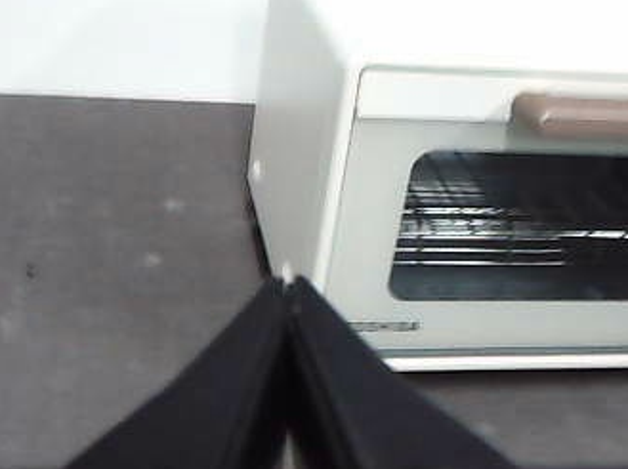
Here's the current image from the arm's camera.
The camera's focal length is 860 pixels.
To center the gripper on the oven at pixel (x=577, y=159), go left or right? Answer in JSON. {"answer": "right"}
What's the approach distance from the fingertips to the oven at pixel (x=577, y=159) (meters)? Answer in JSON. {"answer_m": 0.289}
